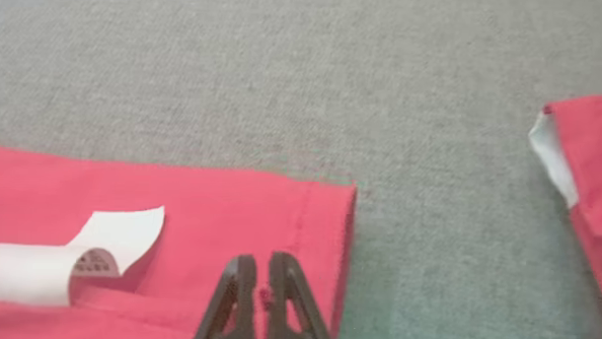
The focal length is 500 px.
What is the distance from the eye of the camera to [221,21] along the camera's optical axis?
0.797 ft

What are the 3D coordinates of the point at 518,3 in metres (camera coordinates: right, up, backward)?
(0.098, 0.074, -0.245)

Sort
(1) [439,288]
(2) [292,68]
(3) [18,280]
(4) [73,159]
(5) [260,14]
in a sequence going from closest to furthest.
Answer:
(3) [18,280]
(1) [439,288]
(4) [73,159]
(2) [292,68]
(5) [260,14]

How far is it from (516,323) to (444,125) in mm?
77

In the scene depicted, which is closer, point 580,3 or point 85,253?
point 85,253

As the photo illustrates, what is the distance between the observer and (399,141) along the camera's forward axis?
18.7 cm

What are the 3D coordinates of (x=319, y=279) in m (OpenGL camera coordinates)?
(0.005, -0.029, -0.130)

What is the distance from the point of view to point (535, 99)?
0.198 metres

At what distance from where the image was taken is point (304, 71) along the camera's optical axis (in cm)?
21.4

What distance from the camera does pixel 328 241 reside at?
14.0 cm

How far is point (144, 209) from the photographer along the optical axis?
0.156 meters

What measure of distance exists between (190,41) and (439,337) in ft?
0.547

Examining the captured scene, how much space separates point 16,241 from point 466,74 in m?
0.176

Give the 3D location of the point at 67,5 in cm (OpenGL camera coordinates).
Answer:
(-12.2, 8.6, -26.2)

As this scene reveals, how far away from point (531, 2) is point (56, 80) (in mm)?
217

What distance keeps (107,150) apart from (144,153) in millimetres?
15

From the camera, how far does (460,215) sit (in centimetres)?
16.6

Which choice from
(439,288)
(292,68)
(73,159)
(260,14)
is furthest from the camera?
(260,14)

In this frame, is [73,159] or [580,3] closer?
[73,159]

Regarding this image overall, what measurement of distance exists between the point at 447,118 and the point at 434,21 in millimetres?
62

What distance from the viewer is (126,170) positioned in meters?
0.170

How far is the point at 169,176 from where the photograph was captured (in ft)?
0.542

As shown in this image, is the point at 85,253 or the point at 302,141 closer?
the point at 85,253
